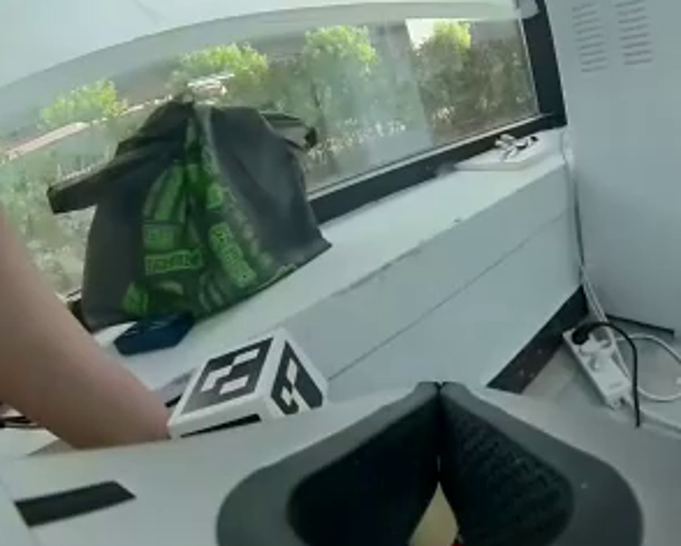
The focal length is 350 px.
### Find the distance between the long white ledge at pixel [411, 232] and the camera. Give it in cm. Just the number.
48.7

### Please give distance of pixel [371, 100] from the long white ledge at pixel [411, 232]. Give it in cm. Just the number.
44.8

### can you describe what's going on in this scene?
a dark bag-like item with green graphics sits on a white ledge by a window, with greenery visible outside. someone's bare arm comes in from the left near a block with black and white marker patterns, and dark gripper fingers are at the bottom. on the right there's a white panel with vents and a power strip with cables on the floor.

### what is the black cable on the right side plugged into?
it's plugged into a white power strip on the floor.

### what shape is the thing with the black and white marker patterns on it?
it's shaped like a cube or a boxy block.

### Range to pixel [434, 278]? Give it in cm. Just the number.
46.0

